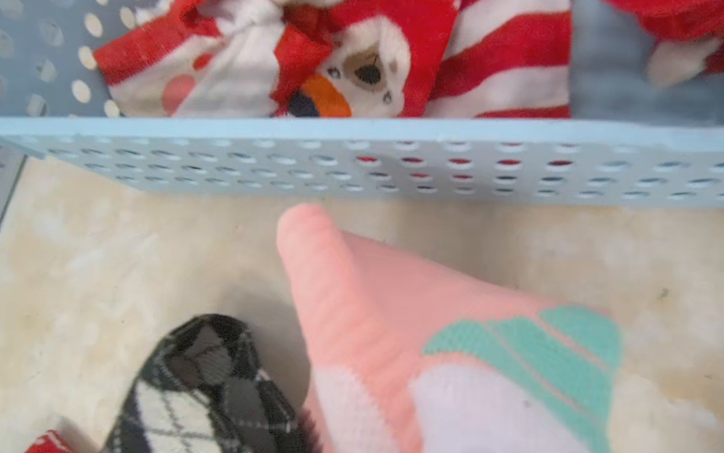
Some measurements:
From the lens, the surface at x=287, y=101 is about 20.3 cm away.
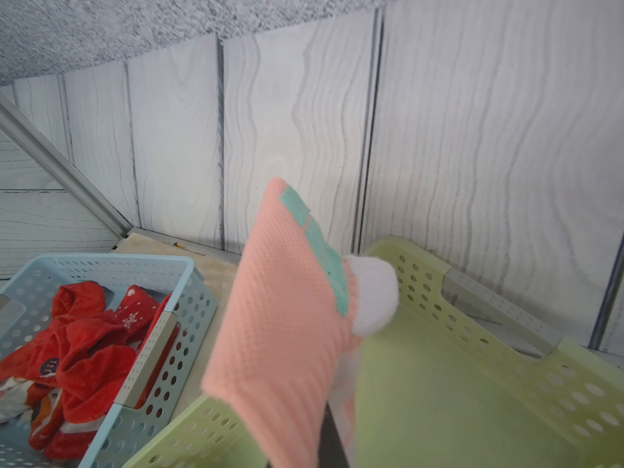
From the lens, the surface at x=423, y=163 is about 22.0 cm away.
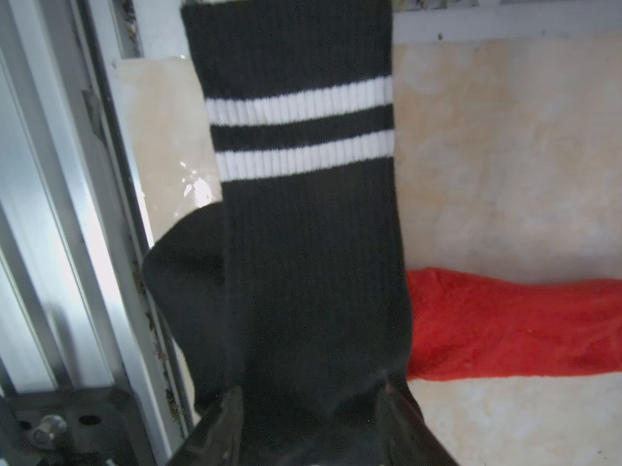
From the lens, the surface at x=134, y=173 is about 10.8 cm away.
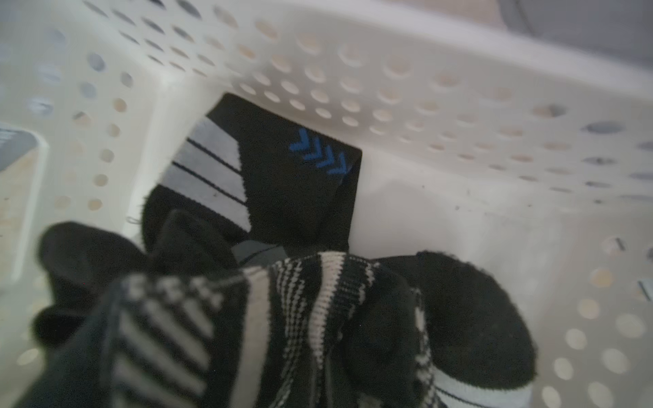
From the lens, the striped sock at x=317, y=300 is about 8.1 cm away.
